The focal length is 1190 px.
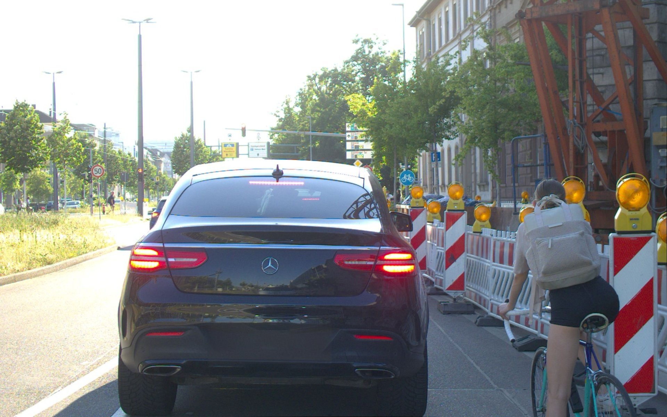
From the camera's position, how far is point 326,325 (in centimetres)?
698

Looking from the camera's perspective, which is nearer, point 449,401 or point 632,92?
point 449,401

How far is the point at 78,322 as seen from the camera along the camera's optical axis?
13.6 meters

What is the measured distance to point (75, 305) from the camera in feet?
51.2

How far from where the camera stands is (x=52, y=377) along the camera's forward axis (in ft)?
31.5

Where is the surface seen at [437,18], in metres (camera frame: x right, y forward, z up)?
(6.21, 69.43, 10.74)

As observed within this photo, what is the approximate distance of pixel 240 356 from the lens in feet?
23.0

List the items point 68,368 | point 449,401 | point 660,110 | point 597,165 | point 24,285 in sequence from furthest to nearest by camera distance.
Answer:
point 24,285 > point 660,110 > point 597,165 > point 68,368 > point 449,401

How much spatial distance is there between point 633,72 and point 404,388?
8.41 metres

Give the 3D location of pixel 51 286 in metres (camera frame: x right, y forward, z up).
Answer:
(-4.36, 18.56, -1.27)

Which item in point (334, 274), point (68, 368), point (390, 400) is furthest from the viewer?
point (68, 368)

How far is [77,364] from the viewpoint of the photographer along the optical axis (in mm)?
10369

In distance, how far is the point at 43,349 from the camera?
11.3m

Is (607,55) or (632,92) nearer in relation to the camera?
(632,92)

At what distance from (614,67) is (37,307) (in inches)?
351

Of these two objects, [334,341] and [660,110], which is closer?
[334,341]

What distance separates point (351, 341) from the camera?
700cm

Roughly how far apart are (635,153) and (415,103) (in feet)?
91.3

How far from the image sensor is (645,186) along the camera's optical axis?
17.0 metres

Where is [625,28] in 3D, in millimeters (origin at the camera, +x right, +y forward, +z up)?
(3598, 14565, 2140)

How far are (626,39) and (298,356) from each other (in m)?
11.8

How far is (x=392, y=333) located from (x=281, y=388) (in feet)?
2.78

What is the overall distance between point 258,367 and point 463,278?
28.4 feet
